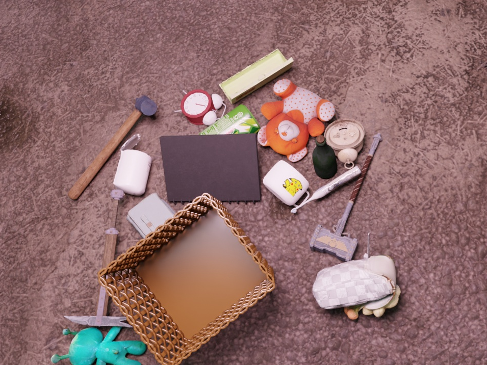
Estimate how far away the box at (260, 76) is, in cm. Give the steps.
Edge pixels: (227, 98), (292, 58)
Actual size ≈ 19.7 cm
Size in pixels = sqrt((292 - 227)^2 + (98 - 58)^2) = 76 px
Focal length ≈ 470 px
Distance from the camera = focal length * actual size / size in pixels = 470 * 19.7 / 76 = 121.8 cm
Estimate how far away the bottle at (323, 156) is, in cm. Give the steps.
Edge pixels: (320, 135), (328, 179)
Actual size ≈ 10.0 cm
Size in pixels = sqrt((328 - 320)^2 + (179 - 135)^2) = 45 px
Distance from the camera = focal length * actual size / size in pixels = 470 * 10.0 / 45 = 104.4 cm
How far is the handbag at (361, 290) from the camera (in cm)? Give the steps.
Edge pixels: (312, 287), (399, 287)
Actual size ≈ 18.1 cm
Size in pixels = 399 - 312 = 87 px
Distance from the camera = focal length * actual size / size in pixels = 470 * 18.1 / 87 = 97.8 cm
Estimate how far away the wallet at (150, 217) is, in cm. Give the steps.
Edge pixels: (134, 227), (165, 201)
Actual size ≈ 9.7 cm
Size in pixels = sqrt((165 - 134)^2 + (227 - 201)^2) = 40 px
Distance from the camera = focal length * actual size / size in pixels = 470 * 9.7 / 40 = 114.0 cm
